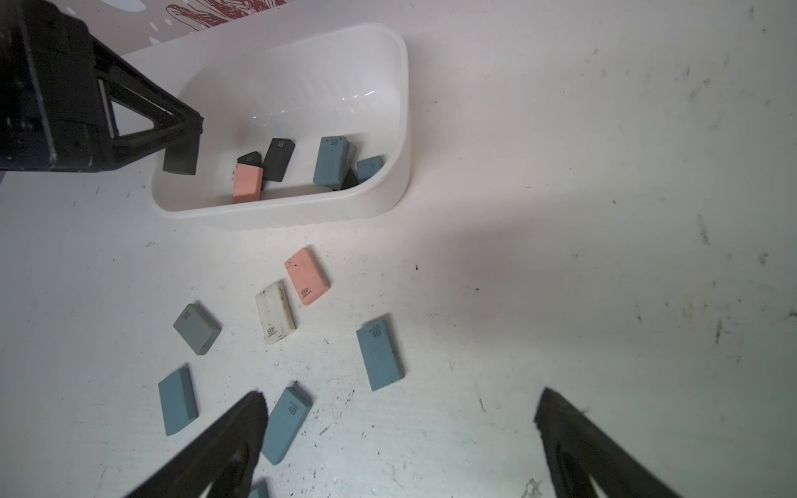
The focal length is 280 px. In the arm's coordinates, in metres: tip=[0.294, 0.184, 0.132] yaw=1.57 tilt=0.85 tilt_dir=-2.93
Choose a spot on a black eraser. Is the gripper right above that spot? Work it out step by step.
Black eraser: pixel (280, 149)
Spot straight below the gripper: (440, 380)
Offset right in the image ≈ -0.161 m
Offset up in the image ≈ 0.210 m
Image right, in the arm's axes = (cos(yaw), sin(yaw)) = (cos(1.57), sin(1.57)) = (0.001, 1.000)
Image up, in the arm's axes = (-sin(yaw), cos(yaw)) = (-1.000, 0.001)
Move = offset right · image right + offset up · image up = -0.161 · (0.001, 1.000) + 0.210 · (-1.000, 0.001) = (-0.210, -0.161) m
Goal = tip + move = (0.294, 0.184) + (-0.210, -0.161) = (0.084, 0.023) m
Distance to move = √((-0.210)² + (-0.161)²) = 0.265 m
Lined up (within 0.02 m)? 0.265 ≥ 0.02, so no
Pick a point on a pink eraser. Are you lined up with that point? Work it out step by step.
Pink eraser: pixel (305, 275)
Spot straight below the gripper: (440, 380)
Offset right in the image ≈ -0.116 m
Offset up in the image ≈ 0.078 m
Image right, in the arm's axes = (cos(yaw), sin(yaw)) = (cos(1.57), sin(1.57)) = (0.001, 1.000)
Image up, in the arm's axes = (-sin(yaw), cos(yaw)) = (-1.000, 0.001)
Move = offset right · image right + offset up · image up = -0.116 · (0.001, 1.000) + 0.078 · (-1.000, 0.001) = (-0.078, -0.116) m
Goal = tip + move = (0.294, 0.184) + (-0.078, -0.116) = (0.216, 0.068) m
Distance to move = √((-0.078)² + (-0.116)²) = 0.140 m
Lined up (within 0.02 m)? 0.140 ≥ 0.02, so no
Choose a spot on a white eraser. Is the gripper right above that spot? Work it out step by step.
White eraser: pixel (272, 303)
Spot straight below the gripper: (440, 380)
Offset right in the image ≈ -0.147 m
Offset up in the image ≈ 0.056 m
Image right, in the arm's axes = (cos(yaw), sin(yaw)) = (cos(1.57), sin(1.57)) = (0.001, 1.000)
Image up, in the arm's axes = (-sin(yaw), cos(yaw)) = (-1.000, 0.001)
Move = offset right · image right + offset up · image up = -0.147 · (0.001, 1.000) + 0.056 · (-1.000, 0.001) = (-0.056, -0.147) m
Goal = tip + move = (0.294, 0.184) + (-0.056, -0.147) = (0.238, 0.037) m
Distance to move = √((-0.056)² + (-0.147)²) = 0.157 m
Lined up (within 0.02 m)? 0.157 ≥ 0.02, so no
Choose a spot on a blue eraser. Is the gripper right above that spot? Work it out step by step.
Blue eraser: pixel (289, 413)
Spot straight below the gripper: (440, 380)
Offset right in the image ≈ -0.118 m
Offset up in the image ≈ -0.025 m
Image right, in the arm's axes = (cos(yaw), sin(yaw)) = (cos(1.57), sin(1.57)) = (0.001, 1.000)
Image up, in the arm's axes = (-sin(yaw), cos(yaw)) = (-1.000, 0.001)
Move = offset right · image right + offset up · image up = -0.118 · (0.001, 1.000) + (-0.025) · (-1.000, 0.001) = (0.025, -0.118) m
Goal = tip + move = (0.294, 0.184) + (0.025, -0.118) = (0.319, 0.066) m
Distance to move = √(0.025² + (-0.118)²) = 0.121 m
Lined up (within 0.02 m)? 0.121 ≥ 0.02, so no
